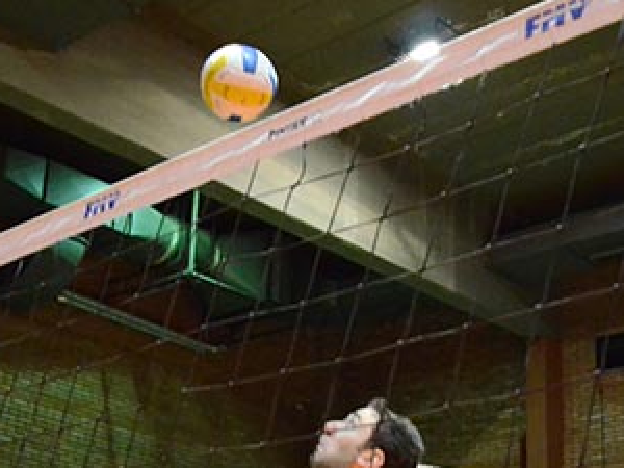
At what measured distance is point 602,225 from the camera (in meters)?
11.0

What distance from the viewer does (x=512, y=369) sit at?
1282 centimetres

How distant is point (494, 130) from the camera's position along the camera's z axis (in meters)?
10.1

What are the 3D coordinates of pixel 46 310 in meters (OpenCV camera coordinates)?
(-2.56, 0.75, 11.96)

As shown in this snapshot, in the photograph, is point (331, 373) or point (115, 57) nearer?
point (115, 57)

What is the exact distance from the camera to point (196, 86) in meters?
9.59

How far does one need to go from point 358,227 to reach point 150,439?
3720 mm

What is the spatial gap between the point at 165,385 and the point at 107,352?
2.54 feet

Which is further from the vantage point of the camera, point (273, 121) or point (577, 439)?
point (577, 439)

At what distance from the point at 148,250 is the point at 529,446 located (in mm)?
4253

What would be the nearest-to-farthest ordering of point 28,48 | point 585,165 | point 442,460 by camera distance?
point 28,48
point 585,165
point 442,460

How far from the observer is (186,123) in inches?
370

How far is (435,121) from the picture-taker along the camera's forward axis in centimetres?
1010

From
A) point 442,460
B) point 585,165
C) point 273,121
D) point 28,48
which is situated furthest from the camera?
point 442,460

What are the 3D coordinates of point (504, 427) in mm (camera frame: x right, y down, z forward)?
(1963, 1971, 12483)

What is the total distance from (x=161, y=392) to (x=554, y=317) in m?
4.12

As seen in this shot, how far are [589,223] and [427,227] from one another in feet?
4.77

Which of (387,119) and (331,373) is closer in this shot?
(387,119)

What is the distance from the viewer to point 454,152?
1057 centimetres

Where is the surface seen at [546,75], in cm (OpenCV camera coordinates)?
(169, -113, 900)

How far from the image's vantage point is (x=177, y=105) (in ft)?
30.8

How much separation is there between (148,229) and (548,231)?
11.8 ft

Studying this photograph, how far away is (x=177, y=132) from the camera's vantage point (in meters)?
9.32
